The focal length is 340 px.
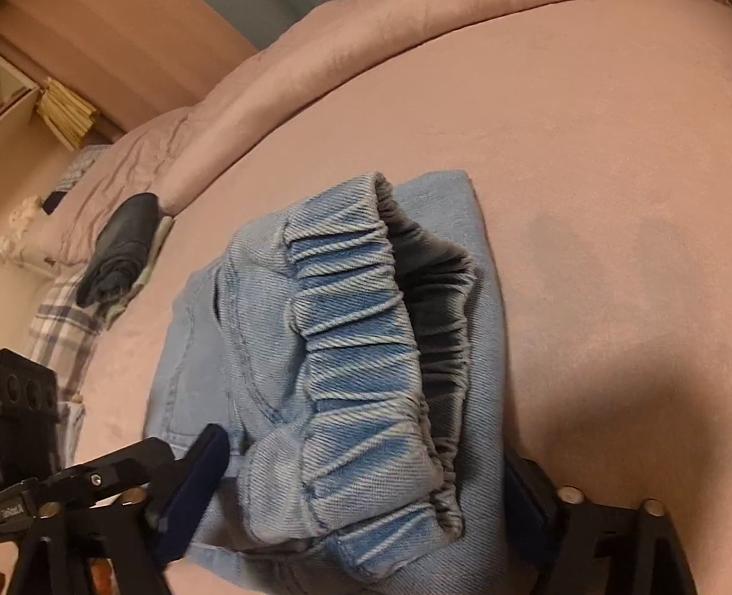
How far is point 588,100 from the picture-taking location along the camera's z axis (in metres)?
0.148

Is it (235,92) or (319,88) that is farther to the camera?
(235,92)

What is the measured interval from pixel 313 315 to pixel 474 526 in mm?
68

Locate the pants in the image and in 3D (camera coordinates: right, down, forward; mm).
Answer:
(342, 354), at (-6, 13, 78)

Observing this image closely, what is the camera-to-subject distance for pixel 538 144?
0.495 feet

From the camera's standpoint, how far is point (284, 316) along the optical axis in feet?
0.287

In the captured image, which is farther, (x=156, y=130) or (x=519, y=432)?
(x=156, y=130)

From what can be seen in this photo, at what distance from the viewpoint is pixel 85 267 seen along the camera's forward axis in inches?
25.99

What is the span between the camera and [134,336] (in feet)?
1.247

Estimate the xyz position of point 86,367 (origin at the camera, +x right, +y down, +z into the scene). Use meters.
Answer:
(-0.622, 0.137, 0.542)

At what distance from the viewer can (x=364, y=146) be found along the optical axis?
0.258m

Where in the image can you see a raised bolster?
[407, 33]

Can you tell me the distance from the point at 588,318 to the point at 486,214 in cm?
6.9

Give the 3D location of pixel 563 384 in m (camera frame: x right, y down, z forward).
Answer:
(0.063, 0.026, 0.090)

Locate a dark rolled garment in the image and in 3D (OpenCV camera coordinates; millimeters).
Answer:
(122,240), at (-432, -116, 480)

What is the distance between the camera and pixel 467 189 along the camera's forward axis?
0.483 ft

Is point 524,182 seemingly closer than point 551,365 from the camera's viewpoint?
No

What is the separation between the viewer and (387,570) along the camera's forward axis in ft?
0.212

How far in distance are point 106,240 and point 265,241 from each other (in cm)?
63.2

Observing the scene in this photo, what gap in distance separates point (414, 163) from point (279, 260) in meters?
0.146
